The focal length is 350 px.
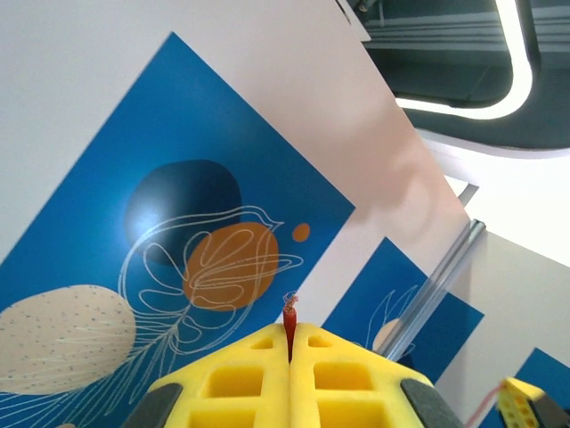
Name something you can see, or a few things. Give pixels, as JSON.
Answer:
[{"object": "red cable", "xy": [289, 318]}]

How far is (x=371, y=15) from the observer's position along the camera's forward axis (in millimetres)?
2714

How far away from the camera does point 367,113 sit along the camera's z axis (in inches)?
22.66

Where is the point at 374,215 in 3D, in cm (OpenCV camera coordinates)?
(17.3, 0.4, 68.4)

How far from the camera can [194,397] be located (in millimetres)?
60

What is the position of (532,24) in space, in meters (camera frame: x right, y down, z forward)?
(1.118, -0.855, 1.573)

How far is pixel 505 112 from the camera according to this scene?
216.6cm

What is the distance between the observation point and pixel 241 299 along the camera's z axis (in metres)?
0.58

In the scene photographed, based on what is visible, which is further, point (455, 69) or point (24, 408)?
point (455, 69)

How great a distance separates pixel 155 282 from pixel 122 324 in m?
0.07

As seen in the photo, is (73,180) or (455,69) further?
(455,69)

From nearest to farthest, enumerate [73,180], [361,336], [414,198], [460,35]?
[73,180] < [414,198] < [361,336] < [460,35]

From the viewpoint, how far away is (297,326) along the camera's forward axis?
0.09m

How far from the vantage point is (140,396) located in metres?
0.54

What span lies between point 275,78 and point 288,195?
0.576 ft

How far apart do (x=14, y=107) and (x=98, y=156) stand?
0.08 metres

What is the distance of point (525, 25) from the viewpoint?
155.7cm

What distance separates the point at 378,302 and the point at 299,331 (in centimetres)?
77.3
